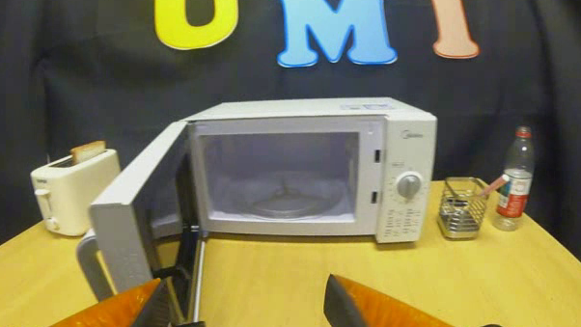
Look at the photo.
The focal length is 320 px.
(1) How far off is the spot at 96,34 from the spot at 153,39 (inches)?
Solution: 8.8 in
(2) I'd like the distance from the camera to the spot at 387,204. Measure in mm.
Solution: 468 mm
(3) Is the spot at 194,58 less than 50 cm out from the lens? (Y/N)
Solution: N
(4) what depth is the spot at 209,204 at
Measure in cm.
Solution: 53.8 cm
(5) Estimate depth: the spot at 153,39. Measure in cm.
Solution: 85.3 cm
